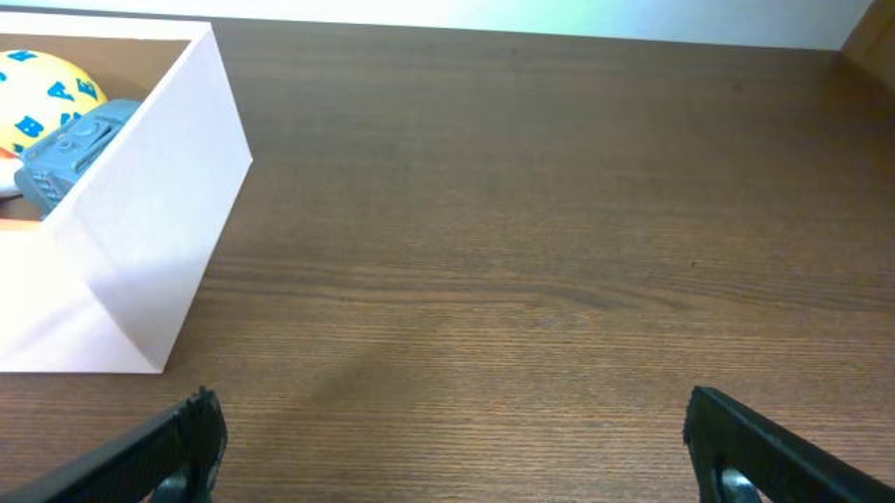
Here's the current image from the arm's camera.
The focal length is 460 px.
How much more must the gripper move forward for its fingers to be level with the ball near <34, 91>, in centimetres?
19.4 cm more.
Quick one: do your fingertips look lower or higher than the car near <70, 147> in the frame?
In the frame, the fingertips appear lower than the car near <70, 147>.
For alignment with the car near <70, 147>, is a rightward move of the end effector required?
No
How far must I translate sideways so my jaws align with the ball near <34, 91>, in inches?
9.1 in to the left, more or less.
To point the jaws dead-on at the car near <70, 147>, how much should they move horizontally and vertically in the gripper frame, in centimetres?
It's 19.8 cm to the left and 2.2 cm up.
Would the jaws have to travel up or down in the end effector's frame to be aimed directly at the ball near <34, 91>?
The gripper should go up.
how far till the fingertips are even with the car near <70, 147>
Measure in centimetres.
Approximately 16.5 cm.
